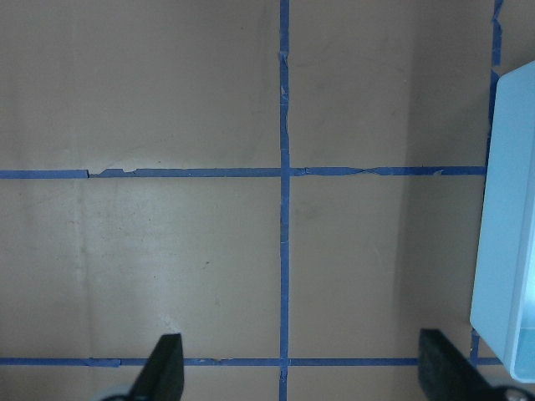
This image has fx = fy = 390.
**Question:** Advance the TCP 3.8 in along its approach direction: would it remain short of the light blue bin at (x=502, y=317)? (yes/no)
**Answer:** yes

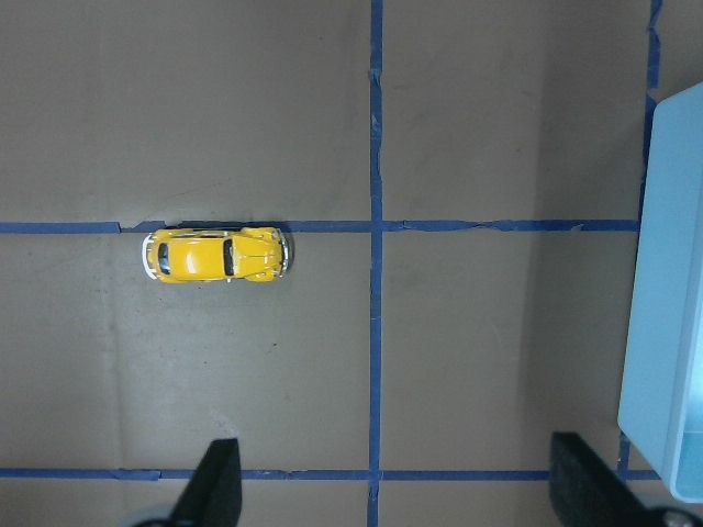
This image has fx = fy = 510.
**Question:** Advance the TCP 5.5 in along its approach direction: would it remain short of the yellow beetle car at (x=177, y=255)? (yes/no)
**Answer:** yes

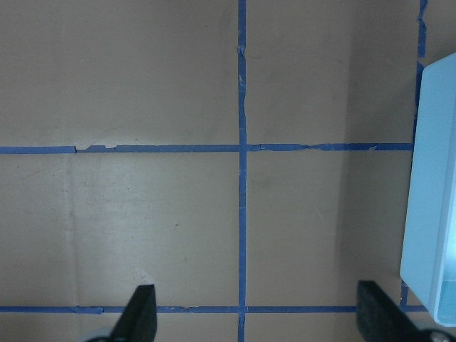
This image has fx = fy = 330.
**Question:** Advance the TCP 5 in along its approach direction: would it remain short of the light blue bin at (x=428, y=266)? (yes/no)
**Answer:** yes

